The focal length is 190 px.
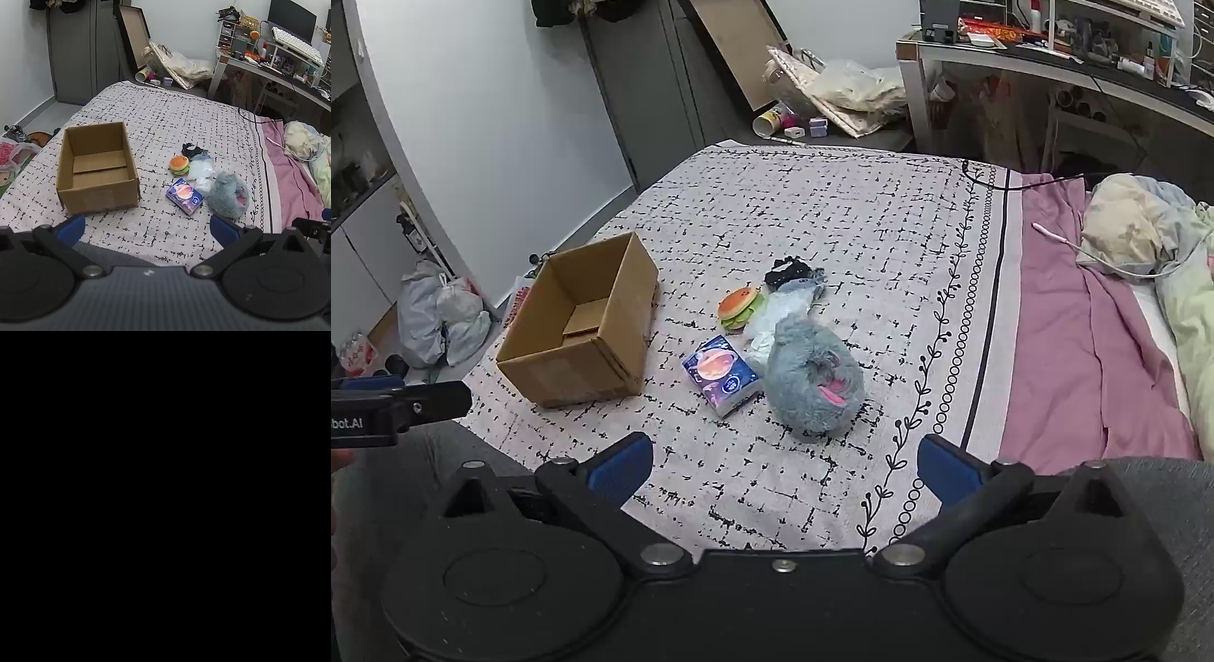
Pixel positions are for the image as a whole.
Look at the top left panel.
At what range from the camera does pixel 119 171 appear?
473mm

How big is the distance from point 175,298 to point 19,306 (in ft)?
0.153

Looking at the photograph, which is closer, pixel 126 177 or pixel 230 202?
pixel 230 202

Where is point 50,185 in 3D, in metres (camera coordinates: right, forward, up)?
(-0.288, 0.409, -0.051)

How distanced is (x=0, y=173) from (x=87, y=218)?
3.445ft

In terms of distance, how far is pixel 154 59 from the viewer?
3.223 ft

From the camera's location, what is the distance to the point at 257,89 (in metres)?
1.053

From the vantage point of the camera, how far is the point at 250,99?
109.1 centimetres

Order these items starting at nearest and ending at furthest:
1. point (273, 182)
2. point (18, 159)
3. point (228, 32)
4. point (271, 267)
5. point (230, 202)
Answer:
point (271, 267) → point (230, 202) → point (273, 182) → point (228, 32) → point (18, 159)

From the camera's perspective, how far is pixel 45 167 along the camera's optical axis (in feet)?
1.462

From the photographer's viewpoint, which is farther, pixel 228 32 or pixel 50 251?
pixel 228 32

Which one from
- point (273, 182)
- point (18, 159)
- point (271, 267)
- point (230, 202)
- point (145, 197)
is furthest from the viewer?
point (18, 159)

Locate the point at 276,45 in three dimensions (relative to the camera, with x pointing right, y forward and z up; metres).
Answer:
(0.627, 0.753, 0.656)

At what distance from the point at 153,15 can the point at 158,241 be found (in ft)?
4.374

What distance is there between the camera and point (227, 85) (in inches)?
43.42

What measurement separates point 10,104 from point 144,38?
1.132 meters

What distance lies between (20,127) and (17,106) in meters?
0.223

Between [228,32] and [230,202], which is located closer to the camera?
[230,202]

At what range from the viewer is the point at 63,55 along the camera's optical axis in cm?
128.8

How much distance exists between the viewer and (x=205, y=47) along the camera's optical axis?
3.536 feet

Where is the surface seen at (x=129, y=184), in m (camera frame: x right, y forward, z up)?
(-0.066, 0.343, -0.035)

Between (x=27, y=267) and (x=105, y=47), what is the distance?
1.551 metres

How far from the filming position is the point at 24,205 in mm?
352
